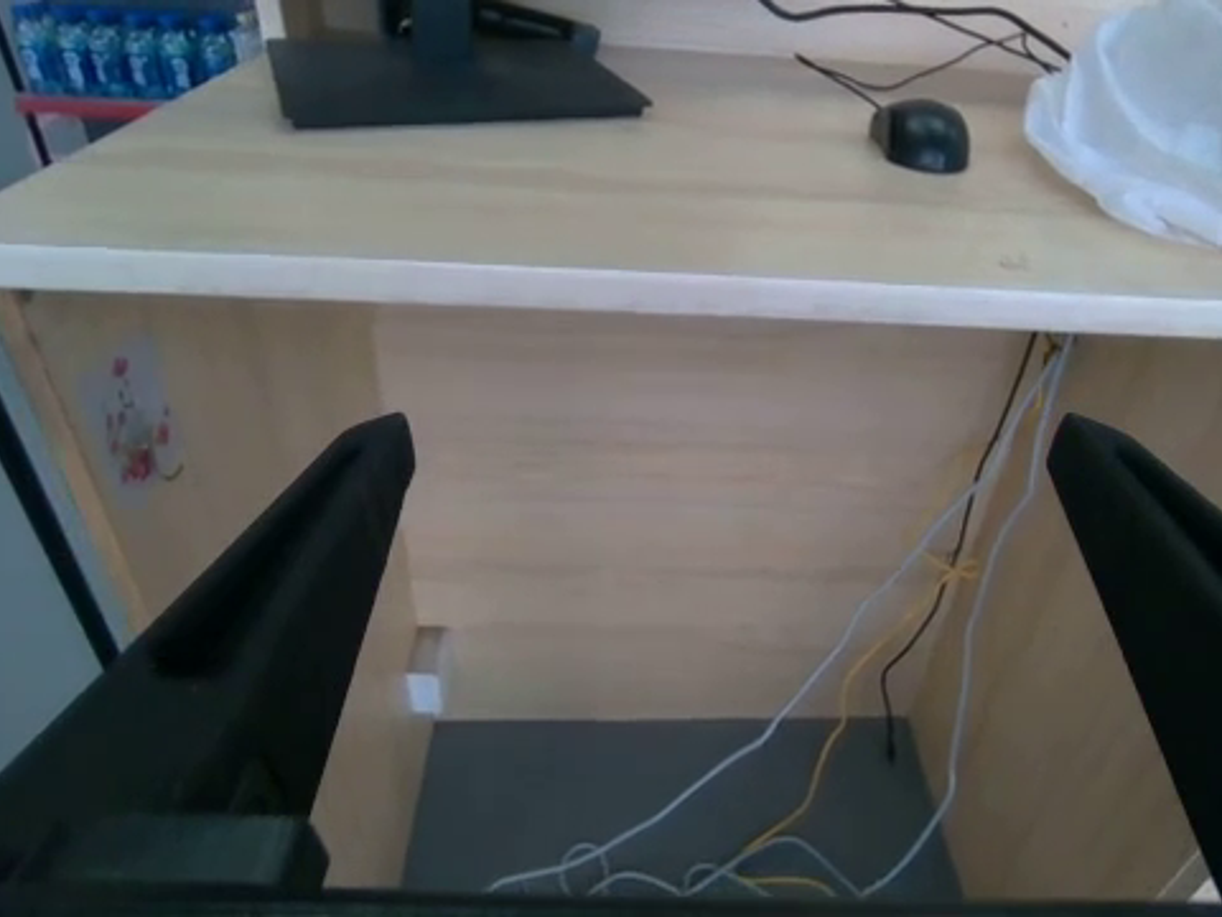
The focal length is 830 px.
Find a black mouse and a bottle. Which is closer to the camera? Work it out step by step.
Black mouse: at (917, 126), depth: about 49.7 cm
Bottle: at (108, 64), depth: about 156.9 cm
Comparison: 49.7 < 156.9
Answer: black mouse
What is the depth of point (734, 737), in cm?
125.3
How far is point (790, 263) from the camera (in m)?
0.36
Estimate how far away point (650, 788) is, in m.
1.20
